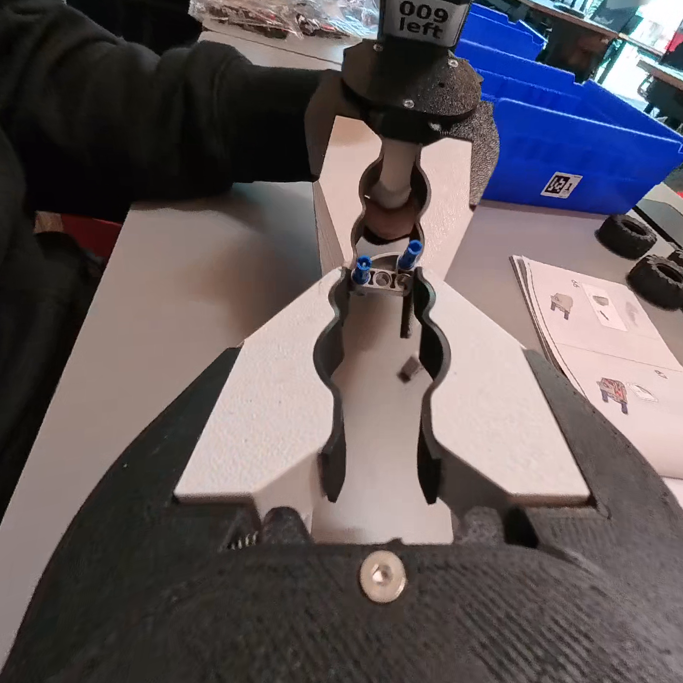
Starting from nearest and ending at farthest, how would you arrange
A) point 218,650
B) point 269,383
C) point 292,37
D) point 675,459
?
1. point 218,650
2. point 269,383
3. point 675,459
4. point 292,37

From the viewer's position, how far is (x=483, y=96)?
47.9cm

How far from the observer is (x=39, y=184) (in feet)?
0.938

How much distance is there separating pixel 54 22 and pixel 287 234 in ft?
0.618

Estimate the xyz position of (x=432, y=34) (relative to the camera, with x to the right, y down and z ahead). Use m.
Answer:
(0.047, -0.160, 0.184)

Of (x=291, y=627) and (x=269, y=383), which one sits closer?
(x=291, y=627)

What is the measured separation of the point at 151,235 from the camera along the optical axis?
261 millimetres

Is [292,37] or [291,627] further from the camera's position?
[292,37]

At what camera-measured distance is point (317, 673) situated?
4.6 cm

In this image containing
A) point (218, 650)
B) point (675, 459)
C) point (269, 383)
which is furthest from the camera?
point (675, 459)

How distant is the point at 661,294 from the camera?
334 millimetres

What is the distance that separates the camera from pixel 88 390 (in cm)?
19.1

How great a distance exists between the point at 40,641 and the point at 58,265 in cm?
25.8

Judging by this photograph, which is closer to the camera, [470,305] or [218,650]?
[218,650]

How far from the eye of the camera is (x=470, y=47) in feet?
1.455

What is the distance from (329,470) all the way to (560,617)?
4.2 centimetres

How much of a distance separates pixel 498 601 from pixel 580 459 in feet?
0.102

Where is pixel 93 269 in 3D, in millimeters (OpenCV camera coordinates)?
(-169, -52, 286)

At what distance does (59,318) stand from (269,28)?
0.606 metres

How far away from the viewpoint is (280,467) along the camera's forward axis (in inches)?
2.79

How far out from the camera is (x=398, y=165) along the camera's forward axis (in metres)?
0.203

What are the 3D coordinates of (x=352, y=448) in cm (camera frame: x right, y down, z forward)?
(0.7, 5.2, 19.7)

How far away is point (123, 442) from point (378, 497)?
0.370 ft
